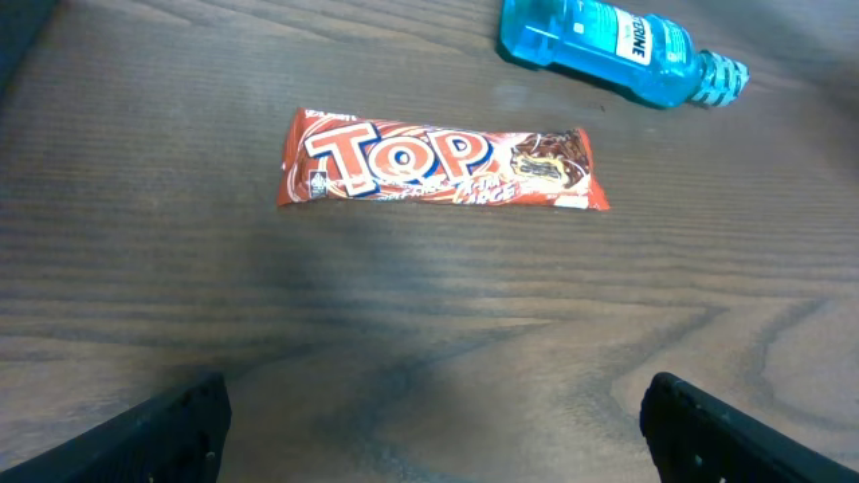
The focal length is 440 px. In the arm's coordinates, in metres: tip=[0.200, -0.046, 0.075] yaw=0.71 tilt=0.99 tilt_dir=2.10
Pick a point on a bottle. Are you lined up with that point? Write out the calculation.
Bottle: at (624, 47)
Going straight down, the gripper lands at: (370, 434)
Offset right in the picture ≈ 0.140 m
Offset up in the picture ≈ 0.226 m
Picture right, in the arm's axes = (cos(yaw), sin(yaw)) = (cos(0.71), sin(0.71)) = (0.758, 0.652)
Picture up, in the arm's axes = (-sin(yaw), cos(yaw)) = (-0.652, 0.758)
Move = offset right * picture right + offset up * picture up = 0.140 * (0.758, 0.652) + 0.226 * (-0.652, 0.758) = (-0.041, 0.263) m
Goal = tip + move = (0.200, -0.046) + (-0.041, 0.263) = (0.159, 0.217) m
Distance to move = sqrt((-0.041)^2 + 0.263^2) = 0.266 m
Lined up (within 0.02 m)? 0.266 >= 0.02, so no
